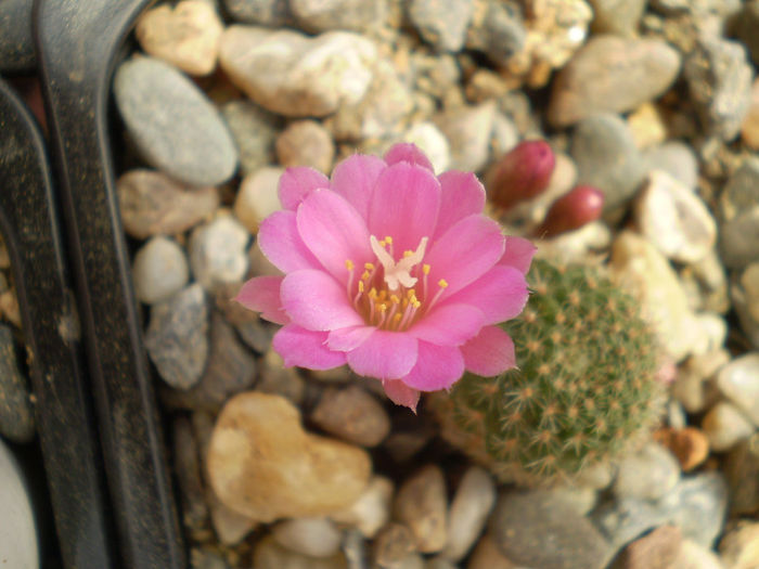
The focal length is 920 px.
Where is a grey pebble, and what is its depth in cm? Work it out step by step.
Location: (174, 123)
Opposite edges: (121, 64), (224, 180)
Size in pixels = sqrt((224 - 121)^2 + (180 - 64)^2) = 155 px
Real size: about 1.9 cm
Distance = focal length * real size / size in pixels = 920 * 1.9 / 155 = 11.3 cm
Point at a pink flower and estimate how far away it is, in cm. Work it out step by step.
Location: (390, 274)
Opposite edges: (258, 233), (518, 313)
Size in pixels = sqrt((518 - 258)^2 + (313 - 233)^2) = 272 px
Real size: about 2.6 cm
Distance = focal length * real size / size in pixels = 920 * 2.6 / 272 = 8.8 cm
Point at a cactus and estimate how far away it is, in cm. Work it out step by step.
Location: (560, 382)
Opposite edges: (488, 464), (631, 299)
Size in pixels = sqrt((631 - 488)^2 + (464 - 299)^2) = 218 px
Real size: about 2.4 cm
Distance = focal length * real size / size in pixels = 920 * 2.4 / 218 = 10.1 cm
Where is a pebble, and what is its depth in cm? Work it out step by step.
Location: (281, 463)
Opposite edges: (211, 437), (361, 493)
Size in pixels = sqrt((361 - 211)^2 + (493 - 437)^2) = 160 px
Real size: about 1.9 cm
Distance = focal length * real size / size in pixels = 920 * 1.9 / 160 = 10.9 cm
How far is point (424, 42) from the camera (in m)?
0.131
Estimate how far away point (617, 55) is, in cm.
13.4
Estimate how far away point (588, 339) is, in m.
0.102
